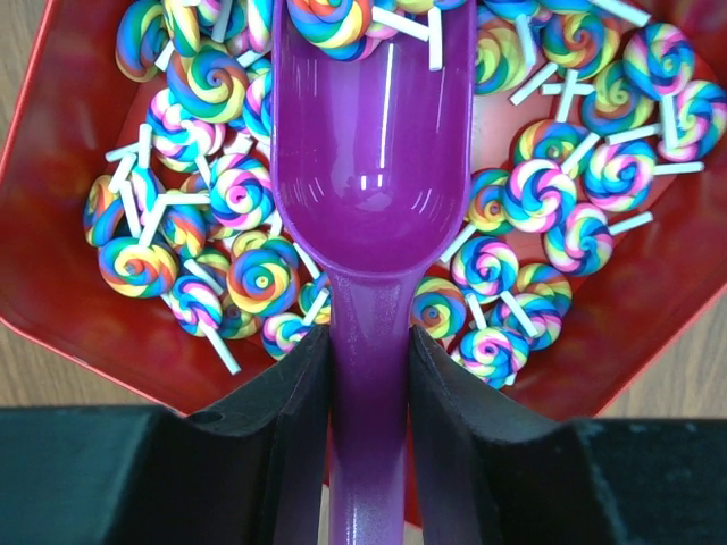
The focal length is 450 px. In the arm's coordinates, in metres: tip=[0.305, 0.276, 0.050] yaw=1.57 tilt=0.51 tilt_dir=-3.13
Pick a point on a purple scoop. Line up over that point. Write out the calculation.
Purple scoop: at (372, 131)
Where the gripper would land: (368, 333)
Gap right in the image: about 0.001 m
Gap up in the image: about 0.064 m
Image right, in the arm's axes = (cos(yaw), sin(yaw)) = (cos(1.57), sin(1.57)) = (0.001, 1.000)
Image up, in the arm's axes = (-sin(yaw), cos(yaw)) = (-1.000, 0.001)
Move = gap right * image right + gap up * image up = 0.001 * (0.001, 1.000) + 0.064 * (-1.000, 0.001) = (-0.064, 0.001) m
Goal = tip + move = (0.305, 0.276) + (-0.064, 0.001) = (0.241, 0.277) m
Length of the move = sqrt((-0.064)^2 + 0.001^2) = 0.064 m
Already lined up (within 0.02 m)? 0.064 >= 0.02, so no
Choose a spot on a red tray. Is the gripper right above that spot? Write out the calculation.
Red tray: at (80, 108)
Where the gripper would land: (368, 333)
Gap right in the image: about -0.086 m
Gap up in the image: about 0.071 m
Image right, in the arm's axes = (cos(yaw), sin(yaw)) = (cos(1.57), sin(1.57)) = (0.001, 1.000)
Image up, in the arm's axes = (-sin(yaw), cos(yaw)) = (-1.000, 0.001)
Move = gap right * image right + gap up * image up = -0.086 * (0.001, 1.000) + 0.071 * (-1.000, 0.001) = (-0.071, -0.086) m
Goal = tip + move = (0.305, 0.276) + (-0.071, -0.086) = (0.234, 0.190) m
Length of the move = sqrt((-0.071)^2 + (-0.086)^2) = 0.112 m
Lined up (within 0.02 m)? 0.112 >= 0.02, so no
